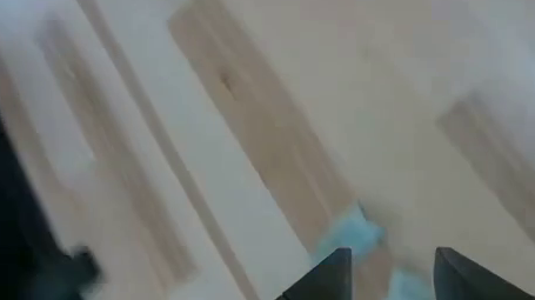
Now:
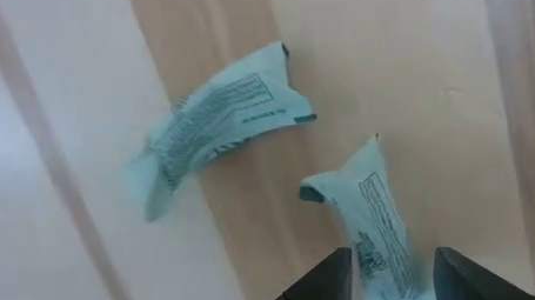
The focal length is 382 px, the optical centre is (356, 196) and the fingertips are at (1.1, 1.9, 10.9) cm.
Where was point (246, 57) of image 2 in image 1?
[343, 215]
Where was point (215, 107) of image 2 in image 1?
[334, 246]
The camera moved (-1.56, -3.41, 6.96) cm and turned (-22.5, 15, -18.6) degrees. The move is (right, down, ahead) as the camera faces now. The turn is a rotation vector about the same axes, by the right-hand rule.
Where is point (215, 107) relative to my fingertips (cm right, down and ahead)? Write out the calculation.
Match in image 1: (334, 246)
Lens distortion: small
Without the rotation = (334, 246) rotated by (22.5, -15, 18.6) degrees = (237, 65)
Shift in y = 65 − 107 = -42 px
Pixels from centre = 65 − 196 = -131 px
Depth = (focal length × move down − pixels from centre × move ahead) ÷ shift = (382 × (-3.41) − (-131) × 6.96) ÷ (-42) = (-1302.62 − (-911.76)) ÷ (-42) = -390.86 ÷ (-42) = 9.3 cm
Right of the camera = (x − centre x) × depth ÷ focal length = (215 − 356) × 9.3 ÷ 382 = -3.4 cm
Down from the camera = (y − centre y) × depth ÷ focal length = (107 − 196) × 9.3 ÷ 382 = -2.2 cm
Offset = (right, down, depth) − fingertips = (-3.4, -2.2, 9.3) − (1.1, 1.9, 10.9) = (-4.5, -4.1, -1.6) cm
If I closed now, would that point be between the fingertips? no
